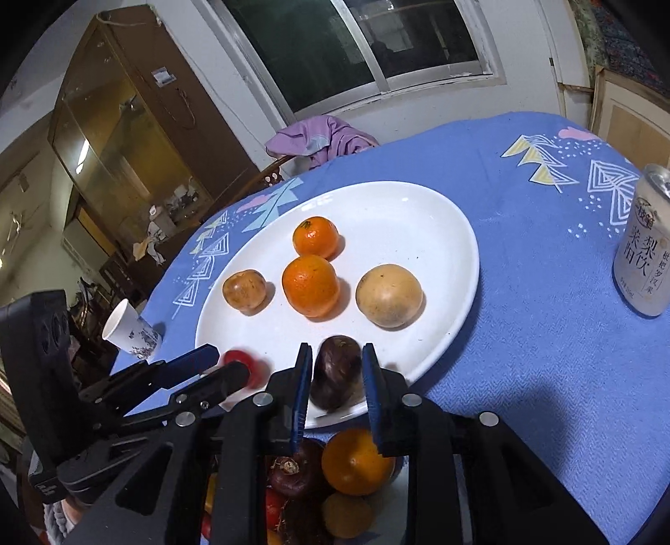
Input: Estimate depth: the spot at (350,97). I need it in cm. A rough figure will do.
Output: about 106 cm
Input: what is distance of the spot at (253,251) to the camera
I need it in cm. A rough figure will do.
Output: about 29 cm
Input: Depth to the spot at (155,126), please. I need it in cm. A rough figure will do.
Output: about 75 cm
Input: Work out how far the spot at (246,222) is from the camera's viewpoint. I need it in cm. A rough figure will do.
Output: about 44 cm
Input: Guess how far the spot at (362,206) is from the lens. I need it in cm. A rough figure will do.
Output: about 27 cm
